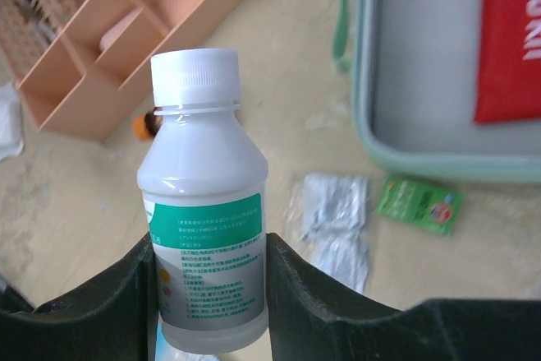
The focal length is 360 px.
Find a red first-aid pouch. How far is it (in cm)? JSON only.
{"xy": [520, 61], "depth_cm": 24.3}
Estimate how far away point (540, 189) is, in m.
0.260
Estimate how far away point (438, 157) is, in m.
0.221
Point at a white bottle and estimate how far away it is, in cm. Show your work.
Position in the image: (203, 169)
Edges: (203, 48), (203, 353)
Size in pixels = 353 - 48 = 305 px
Real size ≈ 9.8 cm
Depth = focal length * real size / size in pixels = 360 * 9.8 / 305 = 11.6 cm
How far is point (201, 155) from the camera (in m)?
0.109
